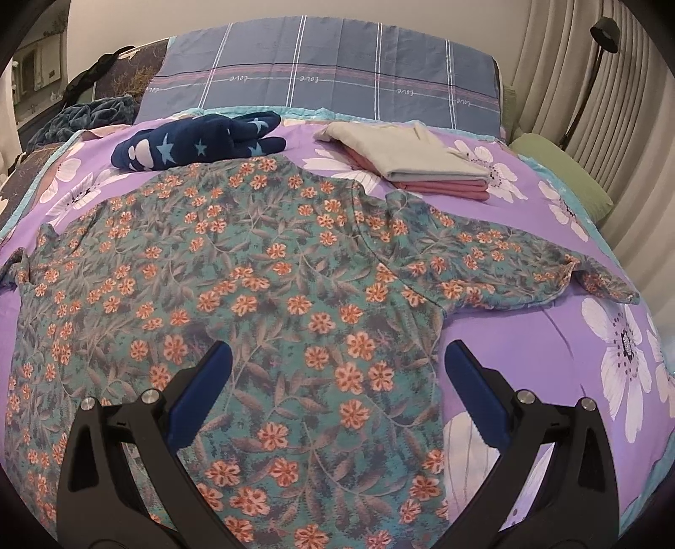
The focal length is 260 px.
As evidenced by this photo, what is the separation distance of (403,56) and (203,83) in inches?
30.52

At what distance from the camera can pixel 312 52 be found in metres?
0.712

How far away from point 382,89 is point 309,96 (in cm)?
27.8

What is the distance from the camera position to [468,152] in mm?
563

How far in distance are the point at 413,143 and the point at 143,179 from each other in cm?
46.7

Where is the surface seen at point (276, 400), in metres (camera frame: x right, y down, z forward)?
(-0.039, 0.084, 0.145)

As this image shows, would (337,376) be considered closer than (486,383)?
No

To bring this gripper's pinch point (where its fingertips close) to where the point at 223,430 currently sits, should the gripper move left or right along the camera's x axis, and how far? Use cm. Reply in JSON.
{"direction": "left", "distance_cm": 7.3}

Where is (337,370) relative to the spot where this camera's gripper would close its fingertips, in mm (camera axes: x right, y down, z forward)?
(-1, 30, 30)

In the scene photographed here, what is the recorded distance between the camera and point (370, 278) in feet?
0.703

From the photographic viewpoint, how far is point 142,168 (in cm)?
38.5

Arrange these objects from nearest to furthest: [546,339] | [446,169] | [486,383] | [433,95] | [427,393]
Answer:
[486,383] → [427,393] → [546,339] → [446,169] → [433,95]

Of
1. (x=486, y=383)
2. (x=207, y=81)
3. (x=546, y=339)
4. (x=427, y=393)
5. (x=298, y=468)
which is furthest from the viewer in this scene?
(x=207, y=81)

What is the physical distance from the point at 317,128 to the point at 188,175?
433 mm

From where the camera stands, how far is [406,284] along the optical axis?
0.662 ft

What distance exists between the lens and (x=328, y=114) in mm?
740

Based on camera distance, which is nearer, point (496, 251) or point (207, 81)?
point (496, 251)

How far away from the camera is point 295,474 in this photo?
0.115 meters

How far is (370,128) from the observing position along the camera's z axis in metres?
0.430

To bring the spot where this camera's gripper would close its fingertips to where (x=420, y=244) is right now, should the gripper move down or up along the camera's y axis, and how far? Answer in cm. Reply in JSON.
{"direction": "up", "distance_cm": 5.9}

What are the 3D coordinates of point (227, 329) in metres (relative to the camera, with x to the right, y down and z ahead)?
(-0.081, 0.045, 0.175)

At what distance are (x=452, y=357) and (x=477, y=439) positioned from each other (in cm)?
9.4

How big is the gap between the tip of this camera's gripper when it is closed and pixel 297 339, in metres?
0.056

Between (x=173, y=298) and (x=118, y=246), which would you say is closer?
(x=173, y=298)

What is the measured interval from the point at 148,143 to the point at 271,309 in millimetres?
433

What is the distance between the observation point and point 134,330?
15.6 centimetres

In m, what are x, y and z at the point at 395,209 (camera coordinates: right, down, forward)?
(0.057, -0.058, 0.250)
